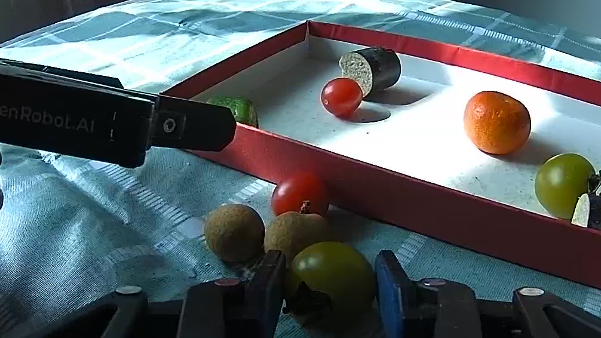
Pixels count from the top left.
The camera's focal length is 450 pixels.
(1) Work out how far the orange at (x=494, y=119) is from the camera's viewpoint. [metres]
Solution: 0.254 m or so.
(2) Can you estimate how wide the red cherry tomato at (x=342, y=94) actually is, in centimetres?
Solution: 2.7 cm or so.
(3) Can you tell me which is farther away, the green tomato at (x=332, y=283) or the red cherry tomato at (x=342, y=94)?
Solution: The red cherry tomato is further away.
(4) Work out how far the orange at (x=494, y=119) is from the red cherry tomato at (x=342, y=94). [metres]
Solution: The distance is about 0.100 m.
